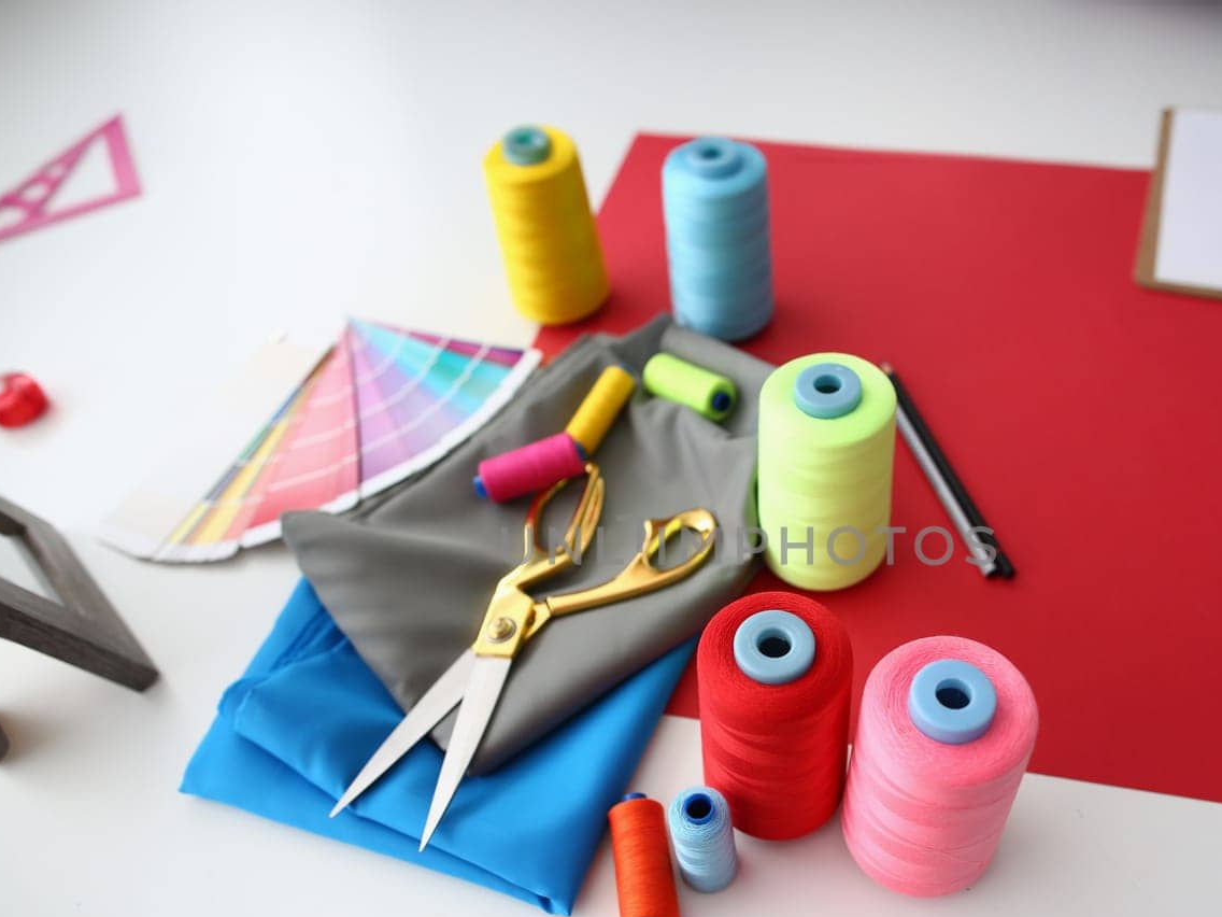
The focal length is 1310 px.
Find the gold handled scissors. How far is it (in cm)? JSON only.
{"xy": [517, 630], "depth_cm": 69.6}
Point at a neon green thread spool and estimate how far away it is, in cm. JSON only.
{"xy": [826, 468], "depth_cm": 68.6}
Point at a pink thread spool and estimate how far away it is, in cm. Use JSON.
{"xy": [938, 764], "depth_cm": 55.8}
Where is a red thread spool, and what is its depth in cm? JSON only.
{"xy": [776, 716], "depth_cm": 57.4}
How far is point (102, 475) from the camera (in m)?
0.840
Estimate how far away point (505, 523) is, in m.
0.775
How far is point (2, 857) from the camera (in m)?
0.667
